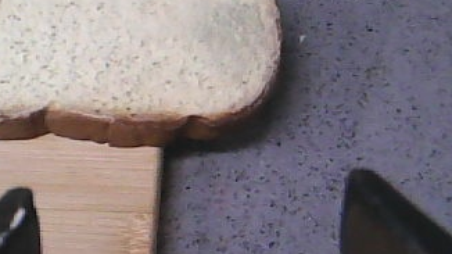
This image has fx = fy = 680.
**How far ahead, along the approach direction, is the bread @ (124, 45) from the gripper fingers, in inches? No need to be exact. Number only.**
7

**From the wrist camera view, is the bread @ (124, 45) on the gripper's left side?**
yes

